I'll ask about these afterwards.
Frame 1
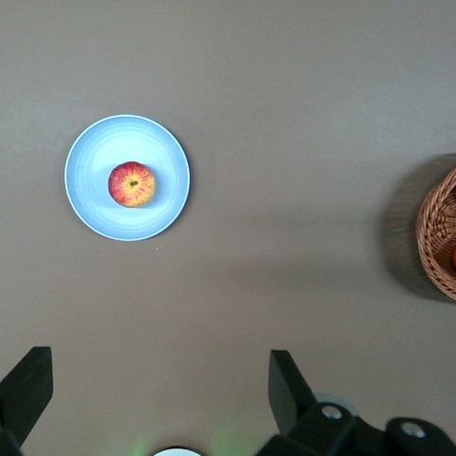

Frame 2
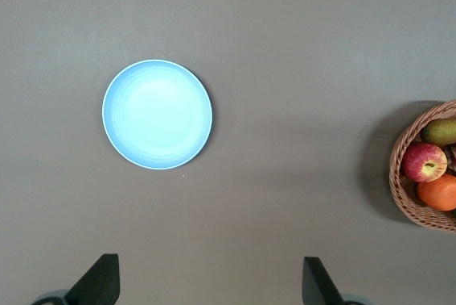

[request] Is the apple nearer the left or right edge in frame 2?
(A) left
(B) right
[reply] (B) right
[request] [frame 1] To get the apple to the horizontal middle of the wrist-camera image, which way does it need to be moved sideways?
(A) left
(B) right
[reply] (B) right
